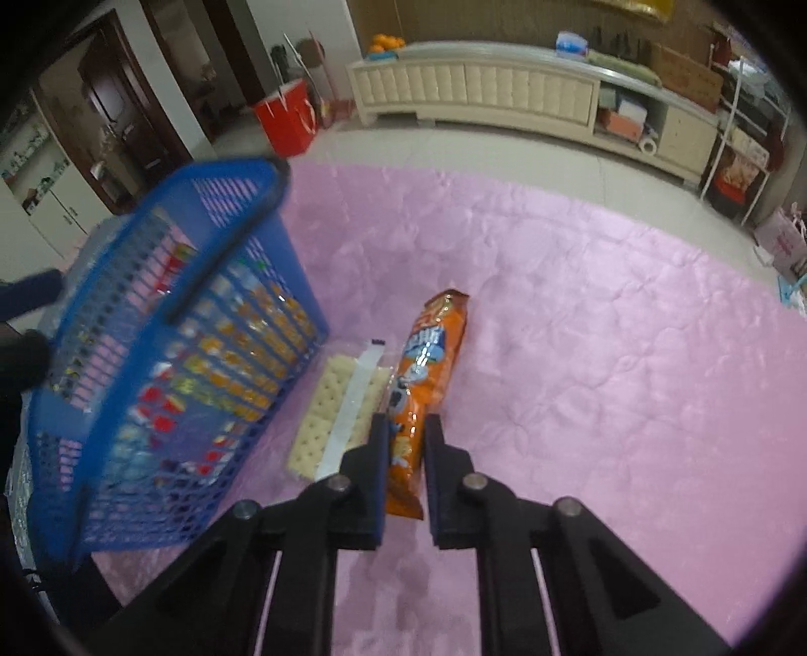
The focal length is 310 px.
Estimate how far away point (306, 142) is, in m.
1.27
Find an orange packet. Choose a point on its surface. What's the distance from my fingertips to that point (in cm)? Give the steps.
Where the fingertips would meet: at (408, 427), depth: about 12.9 cm
Orange packet: at (435, 338), depth: about 13.7 cm
Forward = object depth - fingertip depth = 13.7 - 12.9 = 0.8 cm
Right of the fingertips: about 1.2 cm
Down from the fingertips: about -3.8 cm
Distance = sqrt(forward^2 + right^2 + down^2) = sqrt(0.8^2 + 1.2^2 + (-3.8)^2) = 4.1 cm
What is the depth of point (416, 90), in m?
1.06
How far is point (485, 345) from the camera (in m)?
0.21
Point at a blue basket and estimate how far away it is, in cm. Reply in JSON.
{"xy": [180, 349], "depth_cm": 11.6}
